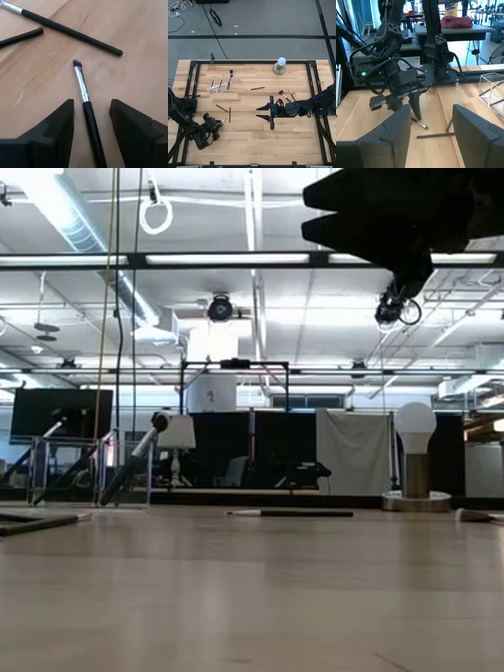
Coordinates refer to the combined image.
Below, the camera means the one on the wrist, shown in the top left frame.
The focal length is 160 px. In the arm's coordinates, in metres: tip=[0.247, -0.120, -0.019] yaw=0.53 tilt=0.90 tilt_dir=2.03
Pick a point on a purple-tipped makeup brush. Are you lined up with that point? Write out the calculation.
Purple-tipped makeup brush: pixel (84, 96)
Spot straight below the gripper: (94, 108)
Error right in the image ≈ -0.006 m
Error up in the image ≈ 0.008 m
Image right, in the arm's axes = (cos(yaw), sin(yaw)) = (cos(0.53), sin(0.53)) = (0.863, 0.506)
Image up, in the arm's axes = (-sin(yaw), cos(yaw)) = (-0.506, 0.863)
Move = error right * image right + error up * image up = -0.006 * (0.863, 0.506) + 0.008 * (-0.506, 0.863) = (-0.009, 0.004) m
Target = tip + move = (0.247, -0.120) + (-0.009, 0.004) = (0.238, -0.116) m
Distance to move = sqrt((-0.009)^2 + 0.004^2) = 0.010 m
Lined up (within 0.02 m)? 0.010 < 0.02, so yes
